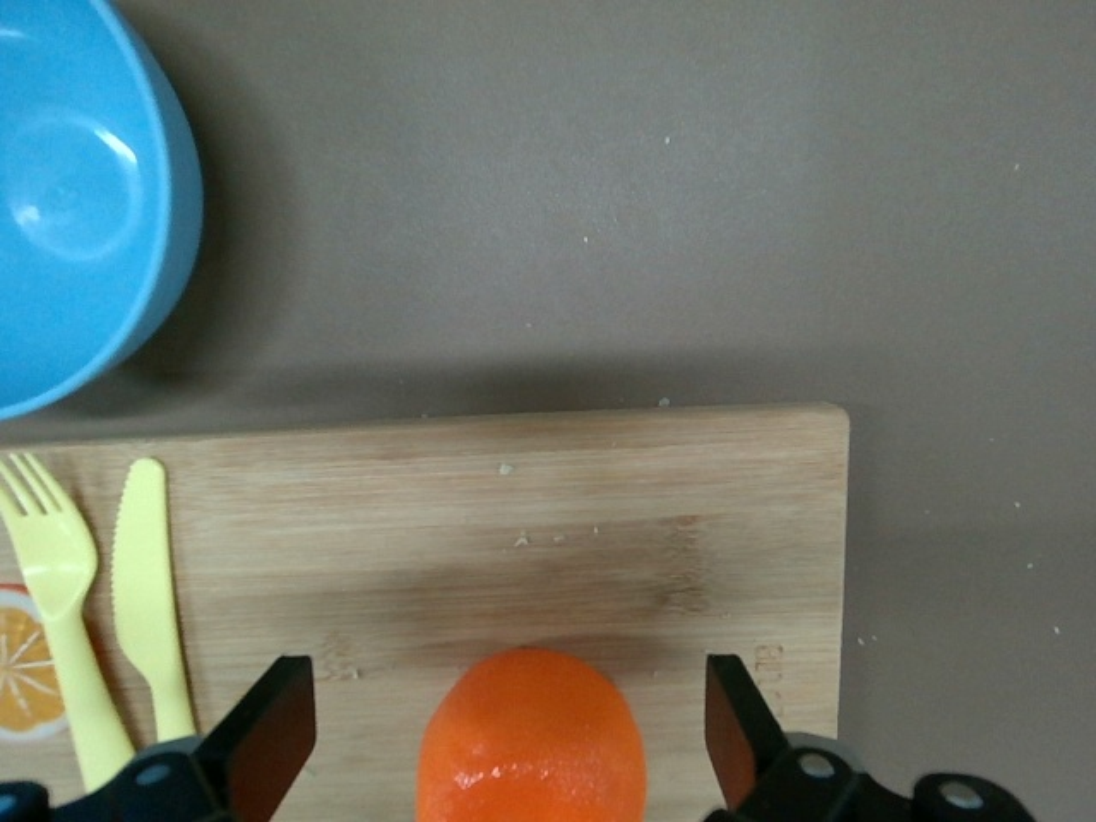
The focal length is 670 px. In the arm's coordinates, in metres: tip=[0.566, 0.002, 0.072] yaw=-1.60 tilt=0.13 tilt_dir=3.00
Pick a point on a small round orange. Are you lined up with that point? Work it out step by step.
Small round orange: pixel (533, 735)
Going straight down, the gripper lands at: (525, 558)
Gap right in the image: about 0.003 m
Gap up in the image: about -0.034 m
Image right, in the arm's axes = (cos(yaw), sin(yaw)) = (cos(-1.60), sin(-1.60)) = (-0.029, -1.000)
Image up, in the arm's axes = (-sin(yaw), cos(yaw)) = (1.000, -0.029)
Move = gap right * image right + gap up * image up = 0.003 * (-0.029, -1.000) + (-0.034) * (1.000, -0.029) = (-0.034, -0.002) m
Goal = tip + move = (0.566, 0.002) + (-0.034, -0.002) = (0.532, 0.000) m
Distance to move = sqrt((-0.034)^2 + (-0.002)^2) = 0.034 m
Lined up (within 0.02 m)? 0.034 >= 0.02, so no
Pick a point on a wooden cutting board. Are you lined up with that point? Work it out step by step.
Wooden cutting board: pixel (516, 533)
Going straight down, the gripper lands at: (525, 558)
Gap right in the image: about -0.003 m
Gap up in the image: about 0.009 m
Image right, in the arm's axes = (cos(yaw), sin(yaw)) = (cos(-1.60), sin(-1.60)) = (-0.029, -1.000)
Image up, in the arm's axes = (-sin(yaw), cos(yaw)) = (1.000, -0.029)
Move = gap right * image right + gap up * image up = -0.003 * (-0.029, -1.000) + 0.009 * (1.000, -0.029) = (0.009, 0.003) m
Goal = tip + move = (0.566, 0.002) + (0.009, 0.003) = (0.575, 0.005) m
Distance to move = sqrt(0.009^2 + 0.003^2) = 0.009 m
Lined up (within 0.02 m)? 0.009 < 0.02, so yes
